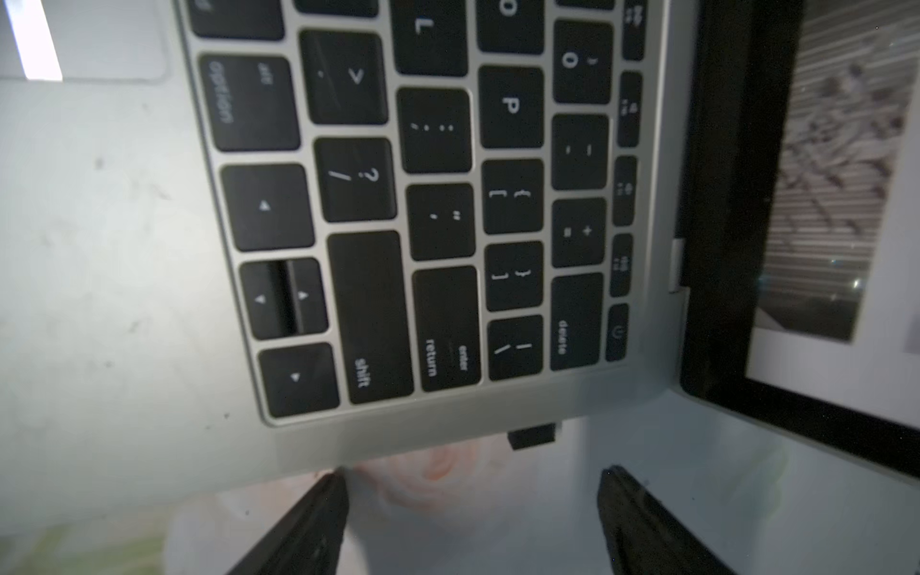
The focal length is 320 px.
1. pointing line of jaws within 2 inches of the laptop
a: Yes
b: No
b
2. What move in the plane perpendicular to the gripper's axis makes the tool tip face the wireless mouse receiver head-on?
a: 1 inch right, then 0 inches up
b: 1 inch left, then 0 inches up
a
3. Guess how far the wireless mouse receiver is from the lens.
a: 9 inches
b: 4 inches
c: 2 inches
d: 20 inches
b
